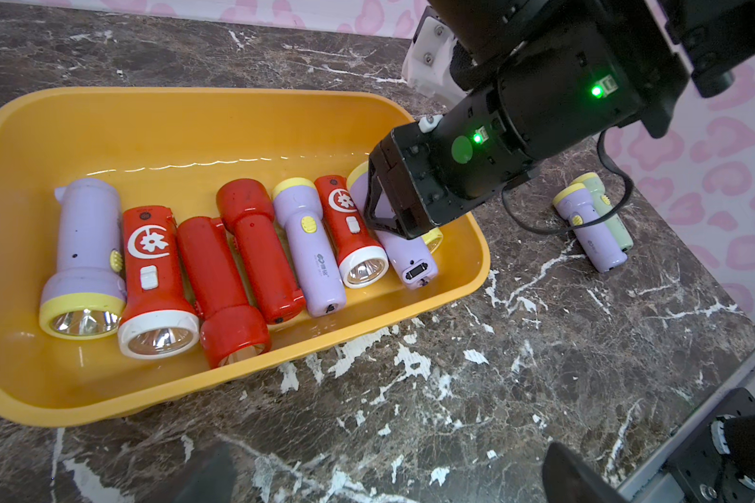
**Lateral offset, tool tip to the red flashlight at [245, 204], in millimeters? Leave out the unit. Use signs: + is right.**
-122

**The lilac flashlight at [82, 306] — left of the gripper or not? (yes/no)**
Yes.

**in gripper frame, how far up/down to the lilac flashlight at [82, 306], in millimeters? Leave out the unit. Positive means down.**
22

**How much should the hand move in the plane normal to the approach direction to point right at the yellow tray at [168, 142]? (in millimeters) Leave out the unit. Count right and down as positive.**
(-206, -56)

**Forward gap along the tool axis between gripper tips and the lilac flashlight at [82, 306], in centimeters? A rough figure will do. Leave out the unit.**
11

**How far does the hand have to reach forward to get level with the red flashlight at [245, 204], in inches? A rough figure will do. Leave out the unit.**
8

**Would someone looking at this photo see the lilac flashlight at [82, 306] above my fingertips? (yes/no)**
Yes.

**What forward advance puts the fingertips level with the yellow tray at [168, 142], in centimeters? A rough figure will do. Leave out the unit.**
26

